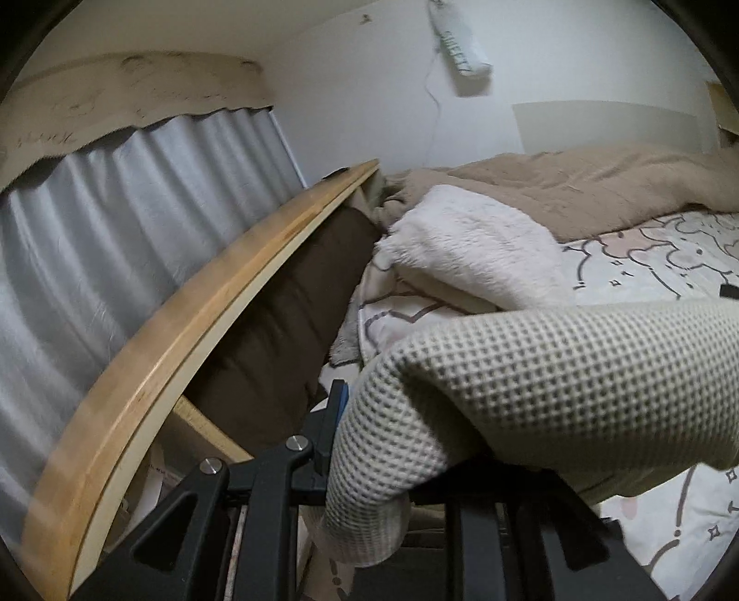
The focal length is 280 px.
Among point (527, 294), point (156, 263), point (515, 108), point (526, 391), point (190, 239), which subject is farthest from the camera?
point (515, 108)

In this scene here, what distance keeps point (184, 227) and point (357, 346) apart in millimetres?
475

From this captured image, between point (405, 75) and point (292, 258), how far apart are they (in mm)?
847

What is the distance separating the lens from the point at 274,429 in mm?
327

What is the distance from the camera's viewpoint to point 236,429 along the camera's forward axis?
0.27 m

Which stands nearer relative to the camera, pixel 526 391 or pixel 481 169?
pixel 526 391

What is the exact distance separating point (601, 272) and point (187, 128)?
1.13 metres

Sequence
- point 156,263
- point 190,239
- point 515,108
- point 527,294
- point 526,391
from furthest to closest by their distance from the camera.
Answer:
point 515,108, point 190,239, point 156,263, point 527,294, point 526,391

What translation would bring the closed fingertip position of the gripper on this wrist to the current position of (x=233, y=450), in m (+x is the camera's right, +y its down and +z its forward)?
(-0.133, 0.099, 0.108)

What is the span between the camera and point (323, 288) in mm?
502

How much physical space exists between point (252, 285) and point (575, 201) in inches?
34.16

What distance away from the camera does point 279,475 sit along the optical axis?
2.54 inches

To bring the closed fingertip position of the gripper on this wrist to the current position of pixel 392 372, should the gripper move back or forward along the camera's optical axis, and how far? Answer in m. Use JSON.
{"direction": "back", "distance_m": 0.068}

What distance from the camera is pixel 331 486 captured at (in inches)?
2.53

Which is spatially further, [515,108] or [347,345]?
[515,108]

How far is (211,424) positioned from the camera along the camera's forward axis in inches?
8.90

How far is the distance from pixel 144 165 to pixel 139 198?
0.09m

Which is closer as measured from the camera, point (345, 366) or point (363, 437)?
point (363, 437)

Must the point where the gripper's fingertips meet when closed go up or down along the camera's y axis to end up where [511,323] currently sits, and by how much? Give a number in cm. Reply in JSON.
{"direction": "up", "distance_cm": 3.3}

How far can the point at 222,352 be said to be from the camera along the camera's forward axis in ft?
0.97

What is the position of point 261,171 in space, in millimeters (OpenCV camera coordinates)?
(-341, -467, 787)

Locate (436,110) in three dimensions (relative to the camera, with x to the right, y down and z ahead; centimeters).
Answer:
(25.0, -73.3, 79.6)

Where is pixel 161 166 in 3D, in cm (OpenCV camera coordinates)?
(-47.7, -34.9, 46.2)

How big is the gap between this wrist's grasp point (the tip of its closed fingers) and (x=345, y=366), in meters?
0.41

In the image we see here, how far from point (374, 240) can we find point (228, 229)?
1.284ft

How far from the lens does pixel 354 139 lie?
0.93 metres

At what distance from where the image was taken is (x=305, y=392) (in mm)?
415
